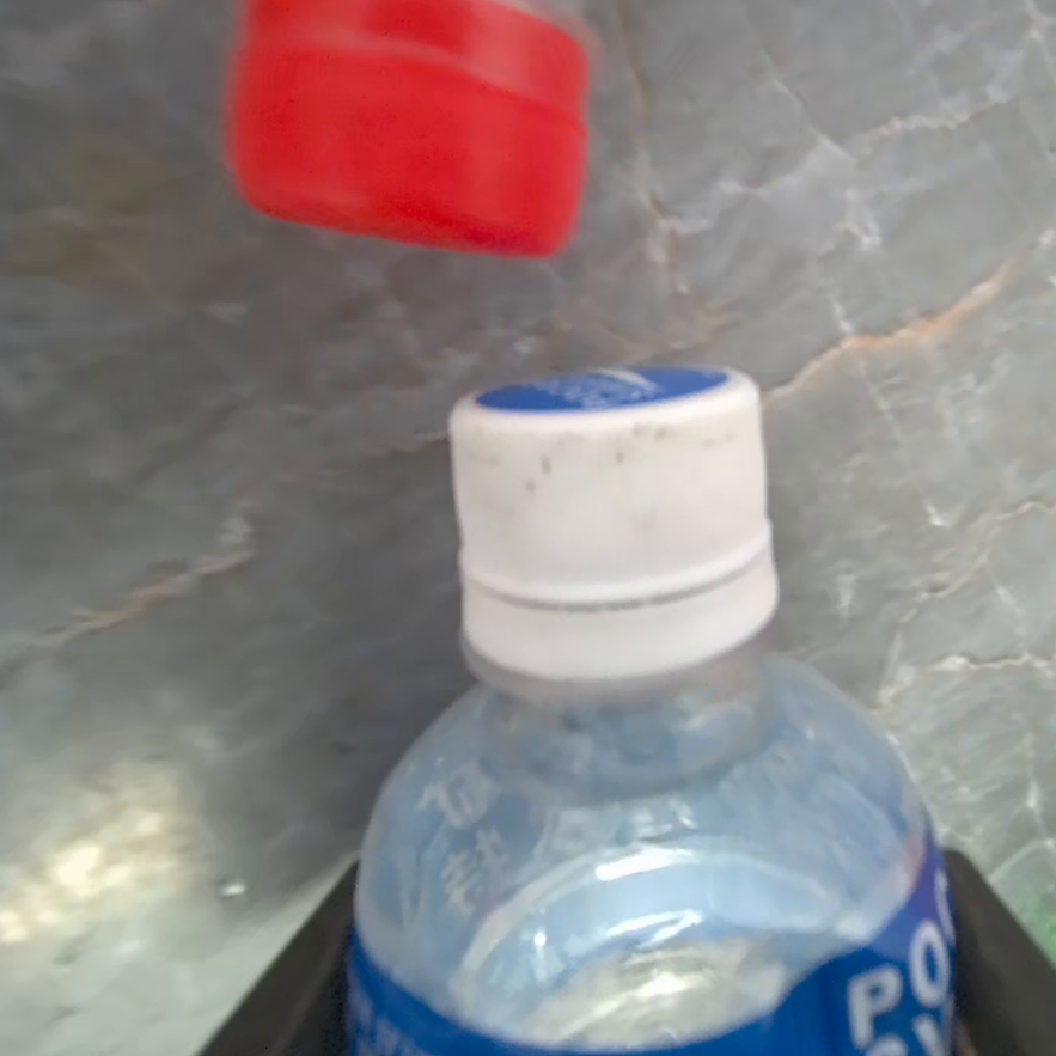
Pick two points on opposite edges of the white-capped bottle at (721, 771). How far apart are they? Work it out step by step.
True size ≈ 5.0 cm
Edge pixels: (395, 771), (905, 771)
Size in the image = 905 - 395 = 510 px
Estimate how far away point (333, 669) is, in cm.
11.0
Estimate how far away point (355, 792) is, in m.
0.113
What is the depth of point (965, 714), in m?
0.148
